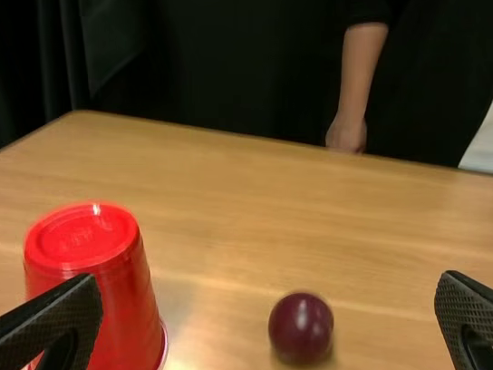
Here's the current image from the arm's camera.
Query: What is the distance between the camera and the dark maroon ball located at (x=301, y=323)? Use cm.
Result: About 25.6 cm.
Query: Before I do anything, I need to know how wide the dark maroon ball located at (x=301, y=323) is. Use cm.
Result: roughly 4.8 cm
